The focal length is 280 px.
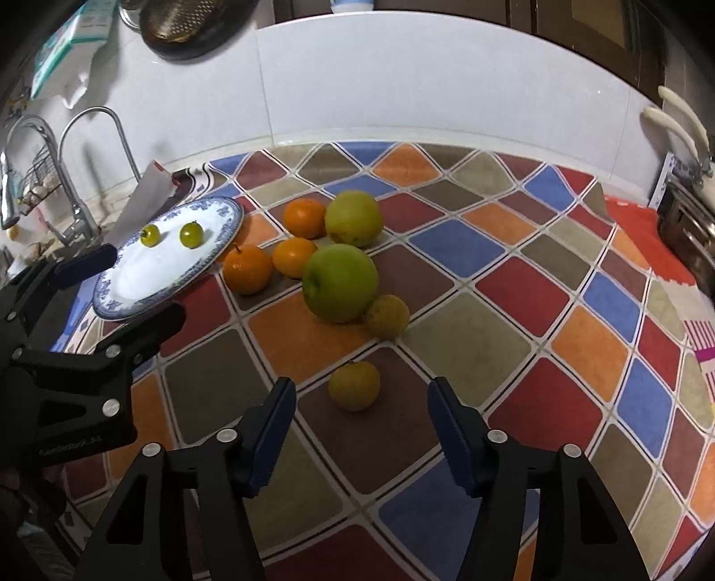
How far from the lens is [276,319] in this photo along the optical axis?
0.19 meters

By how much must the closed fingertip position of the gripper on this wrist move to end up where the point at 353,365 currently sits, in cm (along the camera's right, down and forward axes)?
(-0.5, -0.6, 1.2)

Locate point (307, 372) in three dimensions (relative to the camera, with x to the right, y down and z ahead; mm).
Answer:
(-33, 40, 162)

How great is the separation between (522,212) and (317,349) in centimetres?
28.3

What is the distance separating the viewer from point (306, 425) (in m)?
0.14

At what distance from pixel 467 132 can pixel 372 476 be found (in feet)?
1.38

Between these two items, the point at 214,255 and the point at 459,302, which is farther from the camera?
the point at 214,255

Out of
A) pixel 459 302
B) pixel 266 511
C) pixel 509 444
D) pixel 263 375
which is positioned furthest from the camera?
pixel 459 302

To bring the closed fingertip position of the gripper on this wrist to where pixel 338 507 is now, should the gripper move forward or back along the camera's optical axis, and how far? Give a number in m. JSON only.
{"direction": "back", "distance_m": 0.019}

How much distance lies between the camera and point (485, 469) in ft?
0.21

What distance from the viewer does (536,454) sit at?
0.209ft

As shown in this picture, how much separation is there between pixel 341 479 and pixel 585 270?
0.28 m

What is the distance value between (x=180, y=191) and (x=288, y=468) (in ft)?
1.58

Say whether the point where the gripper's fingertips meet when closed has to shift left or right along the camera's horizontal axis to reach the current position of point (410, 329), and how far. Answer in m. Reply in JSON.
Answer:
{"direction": "right", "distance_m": 0.031}

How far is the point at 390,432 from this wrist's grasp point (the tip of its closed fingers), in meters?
0.03

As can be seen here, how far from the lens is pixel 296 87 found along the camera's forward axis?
11.45 inches

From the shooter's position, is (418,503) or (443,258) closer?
(418,503)

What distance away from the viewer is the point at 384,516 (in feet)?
0.35

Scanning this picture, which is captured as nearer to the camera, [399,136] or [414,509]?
[414,509]

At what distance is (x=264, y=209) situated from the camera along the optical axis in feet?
0.99

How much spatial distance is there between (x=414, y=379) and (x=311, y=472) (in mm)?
79

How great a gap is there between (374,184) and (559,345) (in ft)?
0.91

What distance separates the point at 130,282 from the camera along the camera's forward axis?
0.759ft

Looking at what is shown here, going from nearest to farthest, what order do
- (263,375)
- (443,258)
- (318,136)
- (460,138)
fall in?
(263,375) → (443,258) → (460,138) → (318,136)

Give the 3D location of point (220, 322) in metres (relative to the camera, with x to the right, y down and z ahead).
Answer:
(-0.108, 0.011, 0.192)

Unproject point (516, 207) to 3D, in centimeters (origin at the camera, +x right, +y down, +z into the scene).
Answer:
(19.2, -12.4, 28.6)

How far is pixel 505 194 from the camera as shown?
1.011ft
